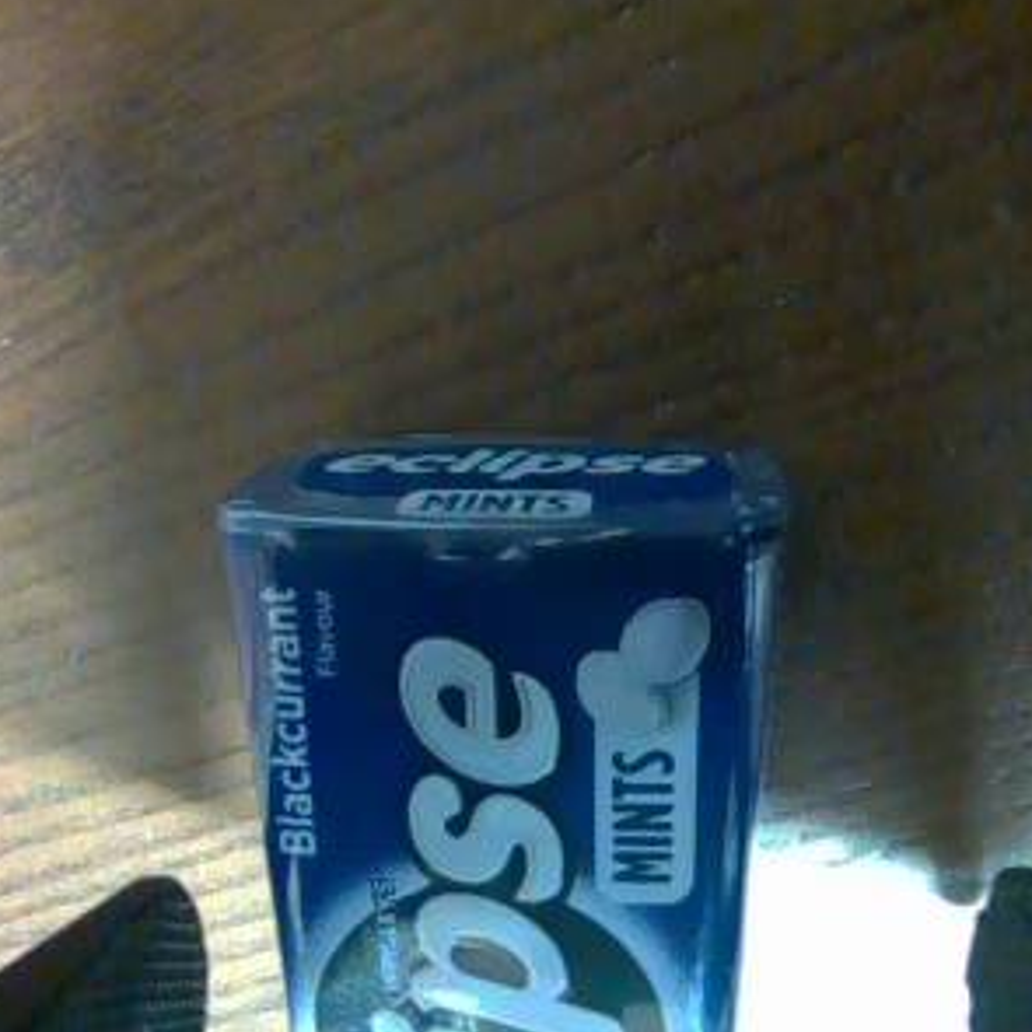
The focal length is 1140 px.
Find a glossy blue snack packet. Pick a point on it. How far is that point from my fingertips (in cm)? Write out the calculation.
Where the fingertips would meet: at (578, 957), depth ≈ 9.5 cm
Glossy blue snack packet: at (502, 592), depth ≈ 7.4 cm
Ahead = object depth − fingertip depth = 7.4 − 9.5 = -2.1 cm
Right of the fingertips ≈ -0.5 cm
Down from the fingertips ≈ -3.1 cm
Straight-line distance = √(ahead² + right² + down²) = √((-2.1)² + (-0.5)² + (-3.1)²) = 3.8 cm
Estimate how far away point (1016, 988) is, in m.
0.09
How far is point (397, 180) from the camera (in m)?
0.09
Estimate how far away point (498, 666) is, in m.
0.08
